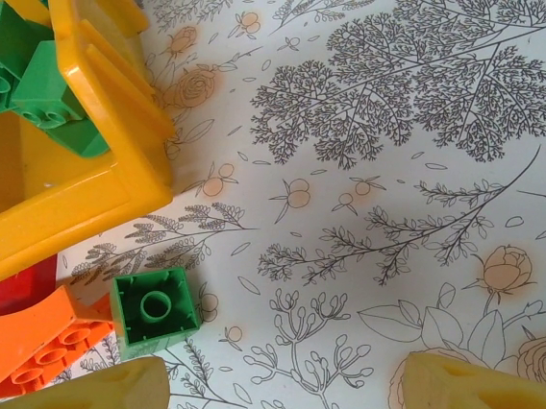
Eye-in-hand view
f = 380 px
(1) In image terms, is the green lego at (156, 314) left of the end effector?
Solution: Yes
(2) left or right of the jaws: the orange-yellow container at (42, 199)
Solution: Left
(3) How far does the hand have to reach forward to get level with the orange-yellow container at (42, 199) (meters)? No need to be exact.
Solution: About 0.09 m
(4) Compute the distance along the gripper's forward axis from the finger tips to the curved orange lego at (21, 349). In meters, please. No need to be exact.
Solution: About 0.06 m
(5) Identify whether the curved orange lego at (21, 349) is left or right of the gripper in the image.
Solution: Left
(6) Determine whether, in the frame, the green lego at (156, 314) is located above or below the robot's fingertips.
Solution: Above
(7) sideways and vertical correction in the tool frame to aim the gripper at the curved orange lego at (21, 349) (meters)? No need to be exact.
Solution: Left 0.12 m / down 0.05 m
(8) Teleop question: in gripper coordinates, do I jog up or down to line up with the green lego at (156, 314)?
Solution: Down
